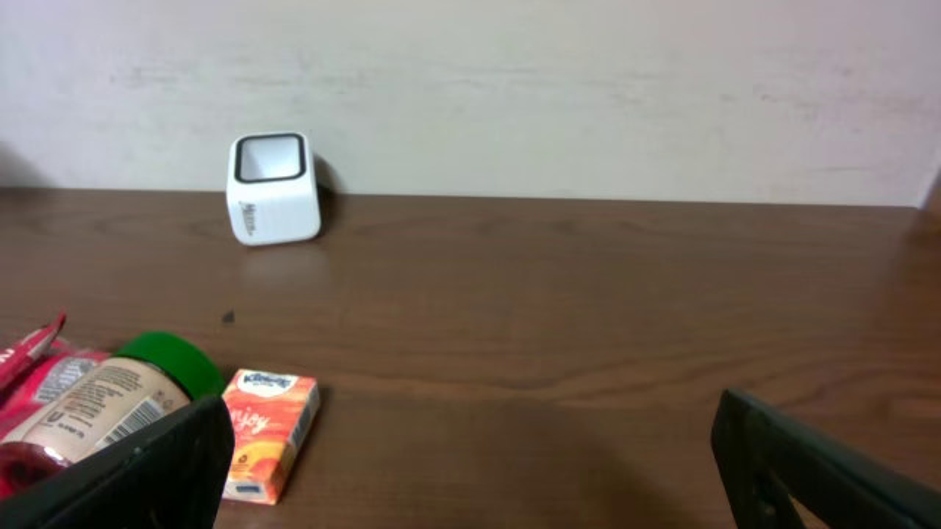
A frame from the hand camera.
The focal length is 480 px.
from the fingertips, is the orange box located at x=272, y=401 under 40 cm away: Yes
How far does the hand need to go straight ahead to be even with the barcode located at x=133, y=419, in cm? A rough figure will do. ~11 cm
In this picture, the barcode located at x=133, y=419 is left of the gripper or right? Left
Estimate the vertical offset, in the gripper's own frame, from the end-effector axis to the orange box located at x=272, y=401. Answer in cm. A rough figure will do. Down: 12 cm
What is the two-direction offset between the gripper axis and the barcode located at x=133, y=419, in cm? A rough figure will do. Left: 17 cm, then down: 10 cm
